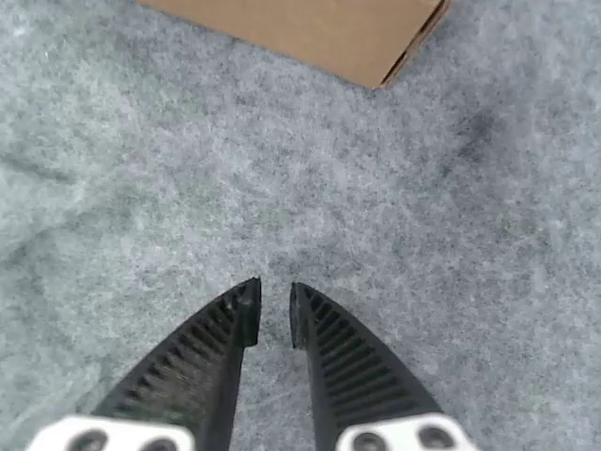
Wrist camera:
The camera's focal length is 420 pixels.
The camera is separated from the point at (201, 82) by 14.4 centimetres.
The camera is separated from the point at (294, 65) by 14.9 centimetres.
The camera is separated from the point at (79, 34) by 14.1 centimetres.
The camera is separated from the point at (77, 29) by 14.1 centimetres.
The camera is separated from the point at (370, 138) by 15.0 centimetres.
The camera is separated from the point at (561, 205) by 15.6 centimetres.
